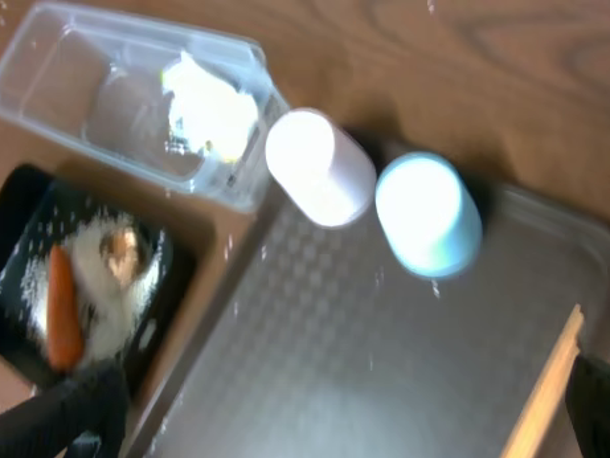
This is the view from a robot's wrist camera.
If the lens is focused on the carrot, should I tell the photographer to turn the focus farther or nearer to sharpen the light-blue cup?
(1) farther
(2) nearer
Answer: 2
If the photo were flipped upside down, which of the light-blue cup or the carrot would end up nearer the top edge?
(1) the light-blue cup
(2) the carrot
Answer: 2
Turn the picture upside down. Is the light-blue cup now to the left or right of the carrot?
(1) right
(2) left
Answer: 2
If this photo were flipped horizontally, left to right, would the light-blue cup be on the left or right side of the carrot?
(1) right
(2) left
Answer: 2
A caption banner slides in from one edge of the photo. From which edge, bottom or top, must it come to cover the light-blue cup before the carrot?
(1) top
(2) bottom
Answer: 1
